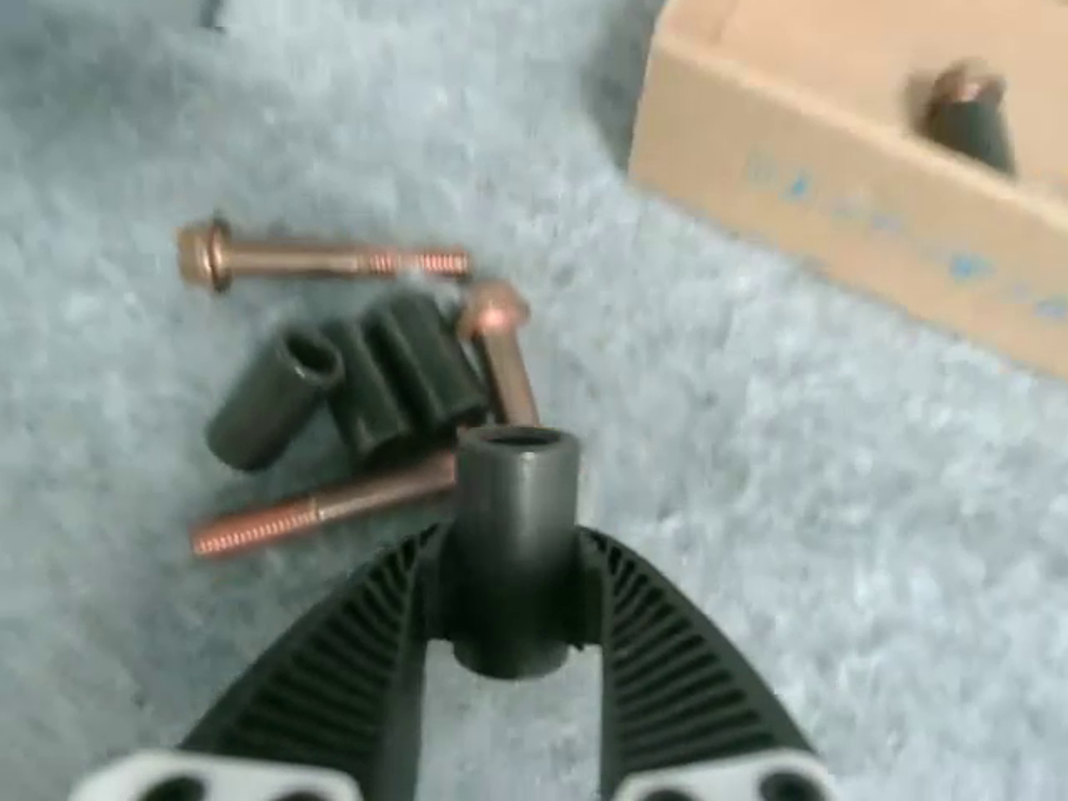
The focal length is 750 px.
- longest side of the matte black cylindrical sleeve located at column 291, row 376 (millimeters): 37
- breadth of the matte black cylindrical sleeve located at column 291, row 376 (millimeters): 17
